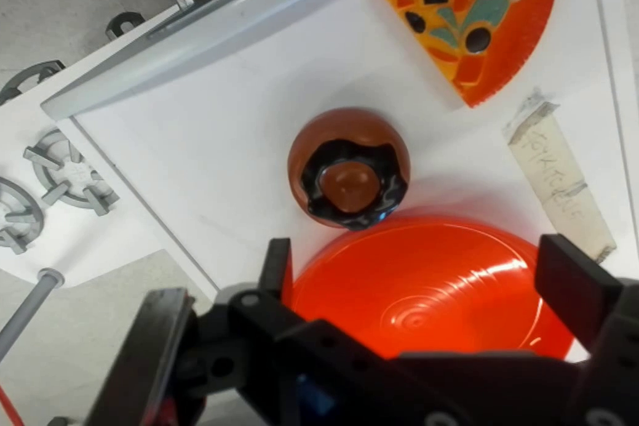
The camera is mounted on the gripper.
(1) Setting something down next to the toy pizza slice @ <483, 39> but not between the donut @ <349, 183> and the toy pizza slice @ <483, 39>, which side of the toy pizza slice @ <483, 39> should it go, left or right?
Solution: Right
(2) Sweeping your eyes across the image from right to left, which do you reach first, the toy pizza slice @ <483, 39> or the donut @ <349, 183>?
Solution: The toy pizza slice
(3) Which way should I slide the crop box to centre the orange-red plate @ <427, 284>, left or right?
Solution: Right
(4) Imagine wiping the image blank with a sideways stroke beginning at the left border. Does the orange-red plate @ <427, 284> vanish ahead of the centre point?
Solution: No
